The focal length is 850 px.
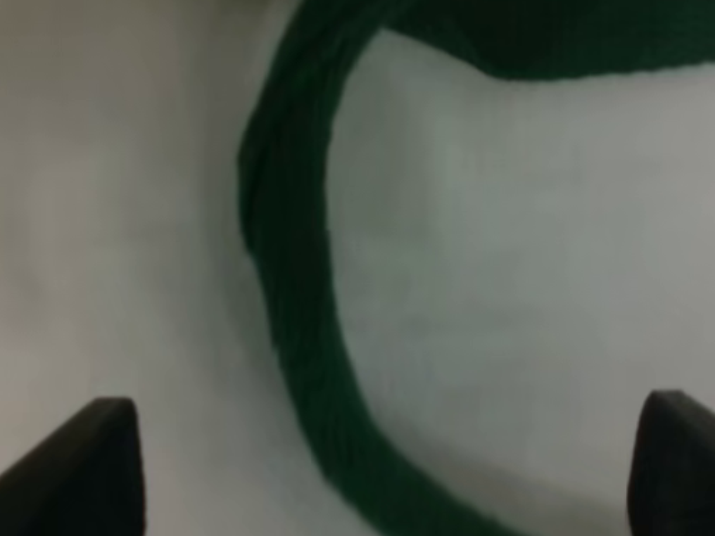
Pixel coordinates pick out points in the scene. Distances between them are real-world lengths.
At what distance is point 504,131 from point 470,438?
0.066 meters

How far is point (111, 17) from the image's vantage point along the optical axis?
16.1cm

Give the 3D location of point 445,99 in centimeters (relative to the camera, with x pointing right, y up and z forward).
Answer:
(1.7, 3.3, 16.7)

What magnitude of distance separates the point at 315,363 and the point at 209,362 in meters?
0.023

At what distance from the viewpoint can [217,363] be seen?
0.596 feet

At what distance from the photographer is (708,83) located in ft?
0.546

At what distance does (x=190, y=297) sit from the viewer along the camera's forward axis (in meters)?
0.177

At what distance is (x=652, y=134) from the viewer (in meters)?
0.169

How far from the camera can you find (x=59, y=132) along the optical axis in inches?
6.57

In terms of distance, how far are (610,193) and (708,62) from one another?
0.030 m

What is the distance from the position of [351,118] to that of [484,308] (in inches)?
1.89

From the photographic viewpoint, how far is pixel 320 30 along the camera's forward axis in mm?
159

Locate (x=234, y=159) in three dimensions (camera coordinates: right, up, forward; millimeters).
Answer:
(-25, 22, 170)

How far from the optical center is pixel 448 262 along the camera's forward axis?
175 mm

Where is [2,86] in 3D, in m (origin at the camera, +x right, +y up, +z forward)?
(-0.068, 0.035, 0.164)

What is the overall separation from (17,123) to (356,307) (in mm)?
76

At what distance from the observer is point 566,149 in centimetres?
17.0

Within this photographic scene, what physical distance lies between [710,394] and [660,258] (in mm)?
32
